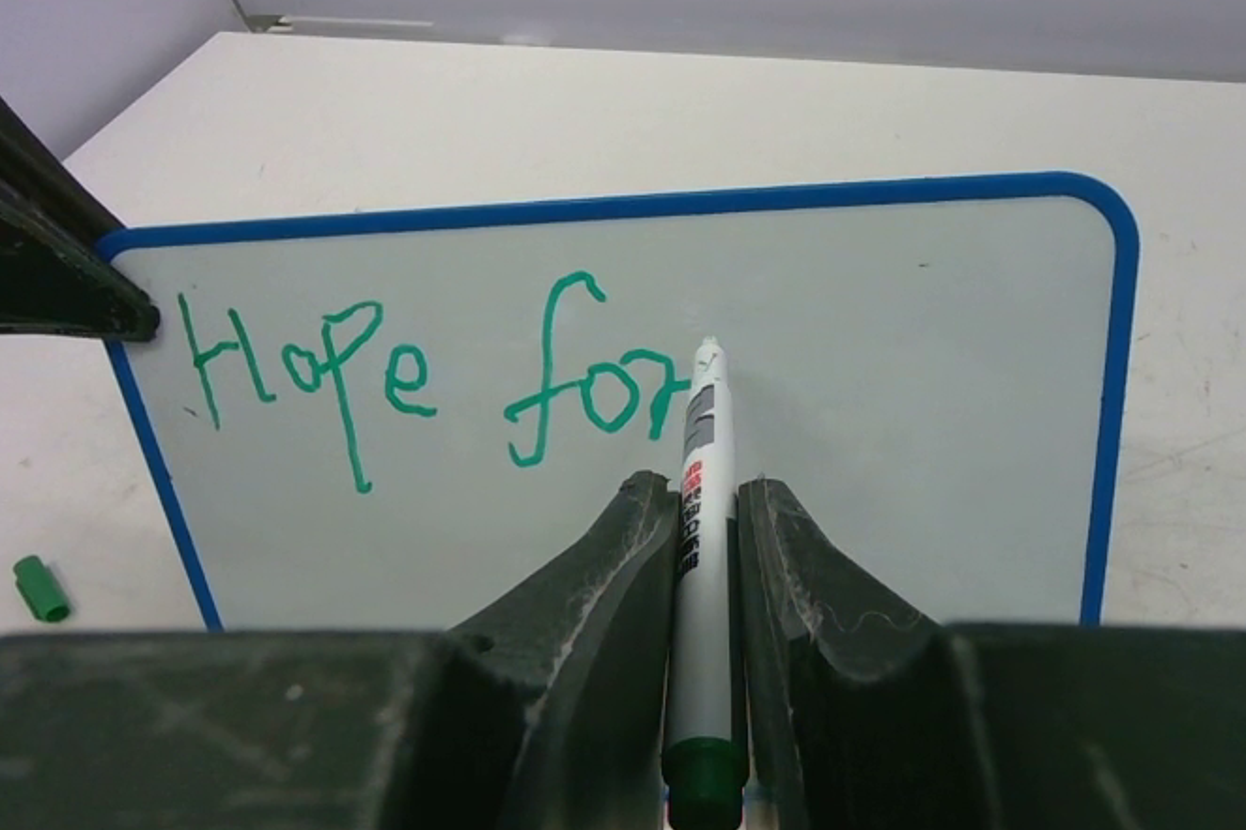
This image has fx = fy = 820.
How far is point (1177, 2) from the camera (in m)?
0.542
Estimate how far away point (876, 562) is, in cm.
24.0
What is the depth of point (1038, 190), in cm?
19.3
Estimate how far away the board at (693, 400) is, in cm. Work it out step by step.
Actual span ≈ 29.4 cm
Edges: (127, 404), (1122, 397)
Span in the image = √((1122 - 127)² + (404 - 397)²) = 995 px
Depth = focal length · actual span / span in the image = 820 · 29.4 / 995 = 24.2 cm
